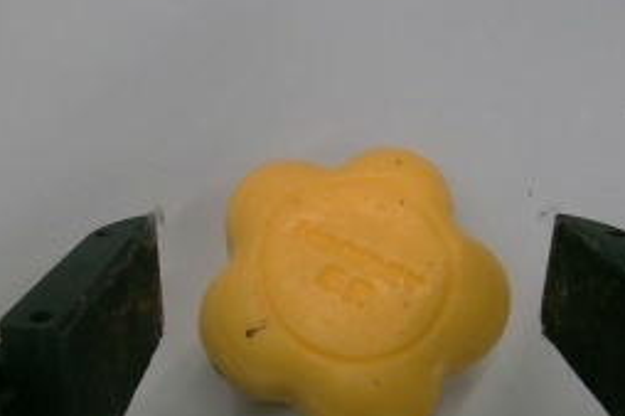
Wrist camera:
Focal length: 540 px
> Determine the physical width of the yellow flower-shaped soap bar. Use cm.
5.7 cm
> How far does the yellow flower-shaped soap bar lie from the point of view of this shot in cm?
10.4 cm
